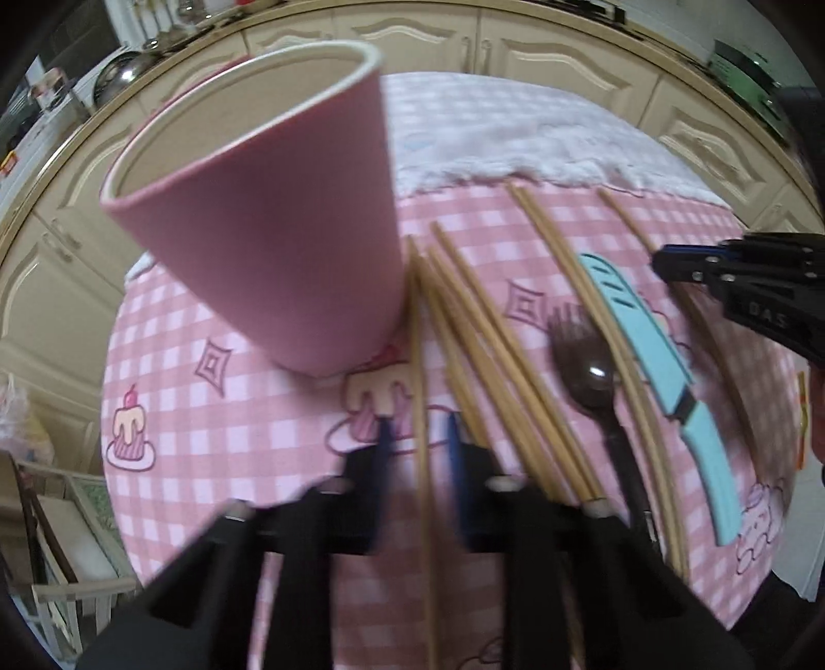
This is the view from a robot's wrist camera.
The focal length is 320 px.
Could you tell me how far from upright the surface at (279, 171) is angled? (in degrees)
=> 1°.
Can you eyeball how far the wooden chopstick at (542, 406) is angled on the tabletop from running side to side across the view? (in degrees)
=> 64°.
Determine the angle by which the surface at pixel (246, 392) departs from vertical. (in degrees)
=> 90°.
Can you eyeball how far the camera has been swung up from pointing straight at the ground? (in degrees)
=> 22°.
